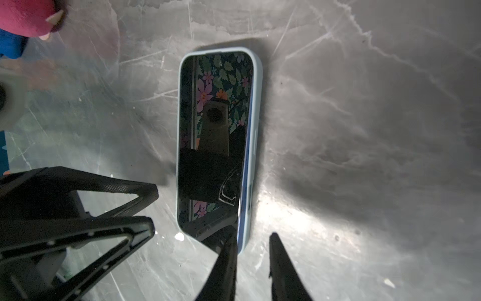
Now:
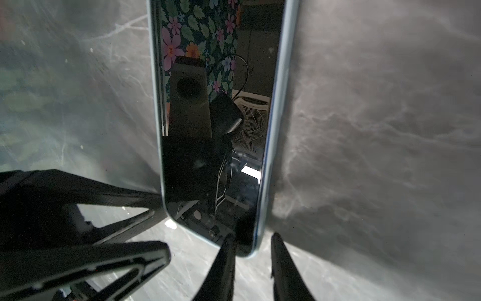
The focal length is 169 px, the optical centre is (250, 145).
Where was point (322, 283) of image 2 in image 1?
hidden
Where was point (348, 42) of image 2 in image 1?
[291, 112]
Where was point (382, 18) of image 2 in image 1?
[306, 101]
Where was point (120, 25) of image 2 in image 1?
[157, 94]
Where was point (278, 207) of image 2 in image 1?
[260, 214]
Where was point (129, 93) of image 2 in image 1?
[157, 136]
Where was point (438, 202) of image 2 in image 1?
[352, 203]
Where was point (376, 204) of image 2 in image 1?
[319, 207]
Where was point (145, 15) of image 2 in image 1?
[175, 89]
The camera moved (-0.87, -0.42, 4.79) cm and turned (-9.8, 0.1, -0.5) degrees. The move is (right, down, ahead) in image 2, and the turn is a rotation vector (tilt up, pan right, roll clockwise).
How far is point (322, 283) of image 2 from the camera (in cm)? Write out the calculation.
Match in image 1: hidden, so can't triangulate
Depth ≈ 9.8 cm
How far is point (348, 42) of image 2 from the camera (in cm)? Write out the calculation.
Match in image 1: (291, 112)
Lens distortion: small, but non-square pixels can throw off triangulation
Depth ≈ 6.4 cm
